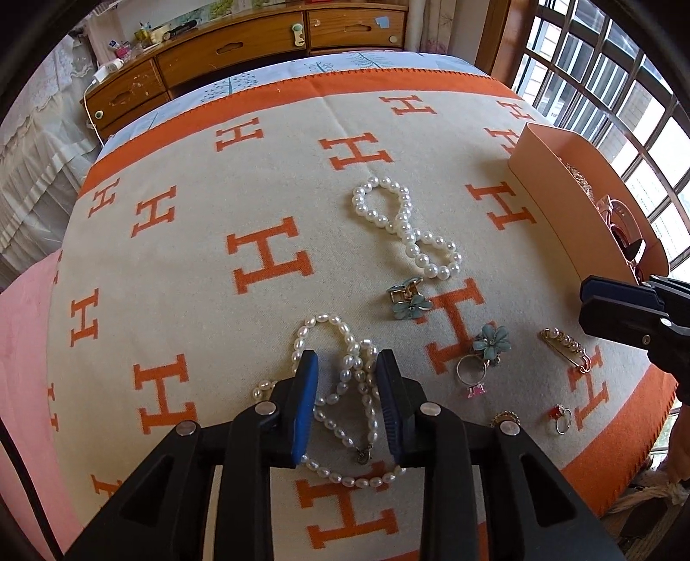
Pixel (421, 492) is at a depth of 10.2 cm.
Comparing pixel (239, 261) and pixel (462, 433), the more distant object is pixel (239, 261).
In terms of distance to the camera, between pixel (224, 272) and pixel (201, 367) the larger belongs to pixel (224, 272).
